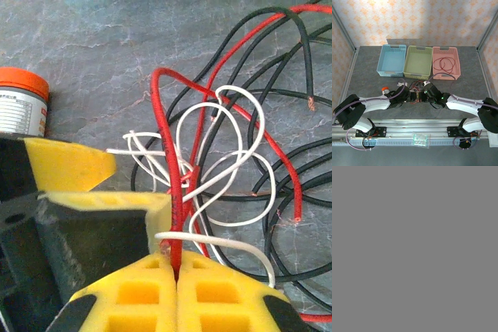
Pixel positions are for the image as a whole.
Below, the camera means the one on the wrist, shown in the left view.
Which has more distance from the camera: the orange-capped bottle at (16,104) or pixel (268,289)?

The orange-capped bottle at (16,104).

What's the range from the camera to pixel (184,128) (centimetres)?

Roughly 20.0 centimetres from the viewpoint.

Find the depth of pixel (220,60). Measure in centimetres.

Looks like 18.7 centimetres.

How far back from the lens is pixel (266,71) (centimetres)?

Depth: 17.7 centimetres.

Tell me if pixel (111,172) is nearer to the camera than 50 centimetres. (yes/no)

Yes.

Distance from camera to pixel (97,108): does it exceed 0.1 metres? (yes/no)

Yes.

